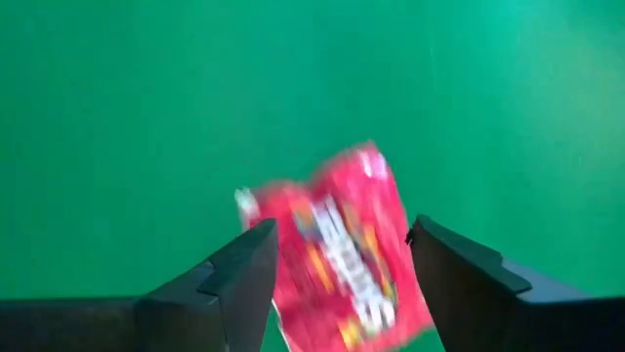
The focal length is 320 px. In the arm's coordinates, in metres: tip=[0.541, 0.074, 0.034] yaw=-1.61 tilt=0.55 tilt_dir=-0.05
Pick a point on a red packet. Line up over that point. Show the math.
Red packet: pixel (336, 248)
Spot straight below the gripper: (341, 231)
Error right in the picture: about -0.003 m
Error up in the picture: about -0.008 m
Picture right, in the arm's axes = (cos(yaw), sin(yaw)) = (cos(-1.61), sin(-1.61)) = (-0.039, -0.999)
Picture up, in the arm's axes = (-sin(yaw), cos(yaw)) = (0.999, -0.039)
Move = error right * picture right + error up * picture up = -0.003 * (-0.039, -0.999) + (-0.008) * (0.999, -0.039) = (-0.008, 0.003) m
New position = tip + move = (0.541, 0.074) + (-0.008, 0.003) = (0.533, 0.077) m
Length of the move = sqrt((-0.008)^2 + 0.003^2) = 0.009 m
Already lined up (within 0.02 m)? 0.009 < 0.02, so yes
